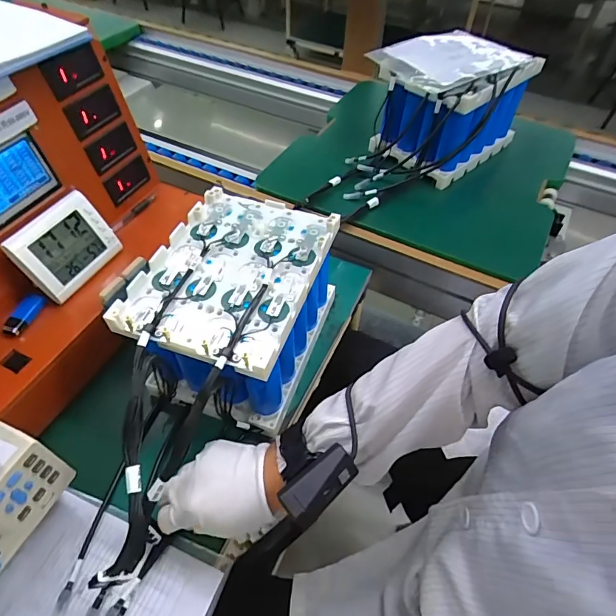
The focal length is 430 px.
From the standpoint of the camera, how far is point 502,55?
0.747m

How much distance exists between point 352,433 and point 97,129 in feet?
1.653

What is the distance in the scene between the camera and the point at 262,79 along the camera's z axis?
1.137 m

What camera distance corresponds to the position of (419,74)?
72.8 centimetres

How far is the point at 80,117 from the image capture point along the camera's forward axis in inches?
21.33

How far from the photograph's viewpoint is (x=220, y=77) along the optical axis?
1.173 m

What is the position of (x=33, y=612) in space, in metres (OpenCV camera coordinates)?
(-0.261, 0.290, 0.410)

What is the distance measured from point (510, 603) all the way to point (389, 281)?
508mm

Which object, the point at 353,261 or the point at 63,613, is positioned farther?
the point at 353,261

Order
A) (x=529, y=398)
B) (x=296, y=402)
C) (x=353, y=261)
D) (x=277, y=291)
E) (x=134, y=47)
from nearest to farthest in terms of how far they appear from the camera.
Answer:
(x=529, y=398), (x=277, y=291), (x=296, y=402), (x=353, y=261), (x=134, y=47)

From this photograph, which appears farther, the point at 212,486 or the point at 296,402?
the point at 296,402

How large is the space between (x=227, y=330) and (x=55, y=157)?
32.8cm

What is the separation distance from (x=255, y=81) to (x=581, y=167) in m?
0.813

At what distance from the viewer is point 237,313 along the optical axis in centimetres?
44.5

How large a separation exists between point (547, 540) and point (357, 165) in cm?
67.4

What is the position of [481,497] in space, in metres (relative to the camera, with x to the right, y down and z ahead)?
(0.155, 0.170, 0.386)

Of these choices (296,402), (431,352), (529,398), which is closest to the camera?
(529,398)

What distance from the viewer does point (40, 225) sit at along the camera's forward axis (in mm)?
501

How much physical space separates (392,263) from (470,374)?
1.226ft

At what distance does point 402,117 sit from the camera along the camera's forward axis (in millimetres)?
779

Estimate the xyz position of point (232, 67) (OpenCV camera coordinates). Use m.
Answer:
(-0.204, -0.648, 1.162)

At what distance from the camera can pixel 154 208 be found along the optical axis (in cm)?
65.3

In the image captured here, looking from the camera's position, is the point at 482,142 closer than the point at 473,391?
No
